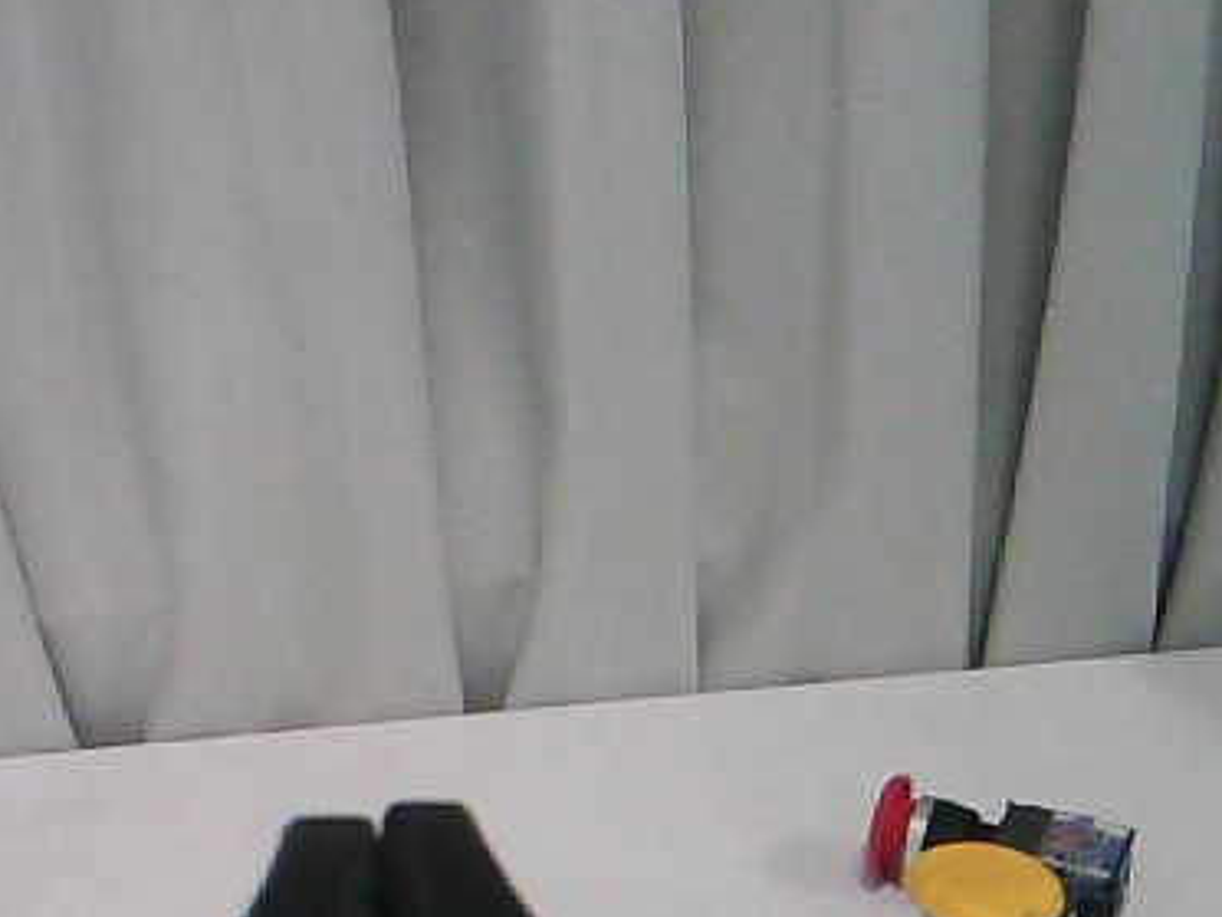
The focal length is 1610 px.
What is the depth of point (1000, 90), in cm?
61.3
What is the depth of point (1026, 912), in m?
0.40
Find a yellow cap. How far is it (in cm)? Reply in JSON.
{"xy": [983, 892], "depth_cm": 40.1}
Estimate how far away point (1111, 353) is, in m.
0.64
